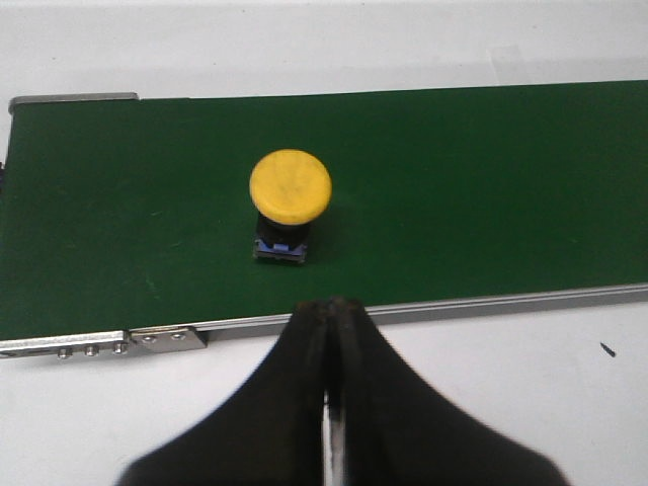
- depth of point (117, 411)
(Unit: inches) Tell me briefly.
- The camera is 12.6 in from point (117, 411).
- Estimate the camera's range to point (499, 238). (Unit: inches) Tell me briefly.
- Around 12.3 in.
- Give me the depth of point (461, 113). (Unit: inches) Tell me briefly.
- About 13.6 in.
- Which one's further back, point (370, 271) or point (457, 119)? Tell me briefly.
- That would be point (457, 119).
